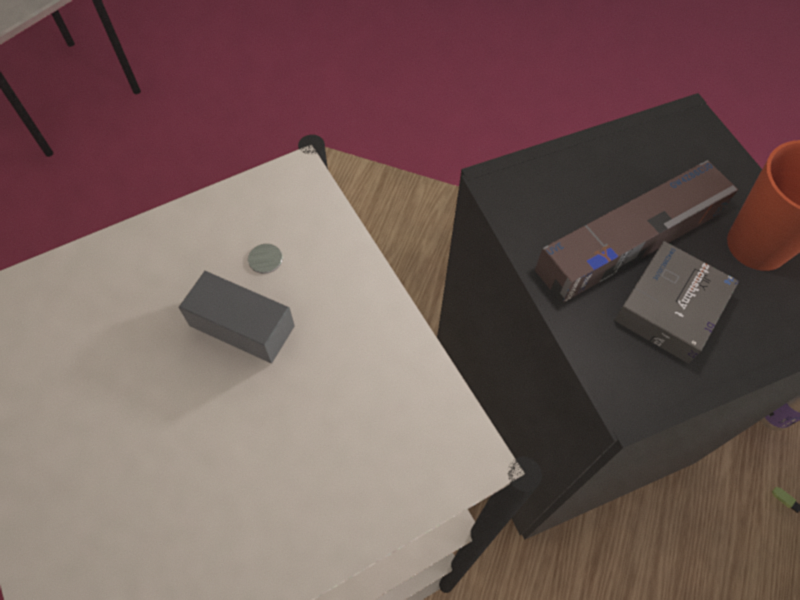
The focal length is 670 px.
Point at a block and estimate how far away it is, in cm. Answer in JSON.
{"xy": [237, 316], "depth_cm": 40.5}
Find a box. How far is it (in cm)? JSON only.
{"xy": [677, 302], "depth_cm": 58.8}
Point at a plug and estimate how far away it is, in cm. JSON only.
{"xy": [786, 499], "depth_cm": 98.1}
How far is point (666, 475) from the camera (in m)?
0.994
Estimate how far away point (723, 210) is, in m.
0.672
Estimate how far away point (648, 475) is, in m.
0.871
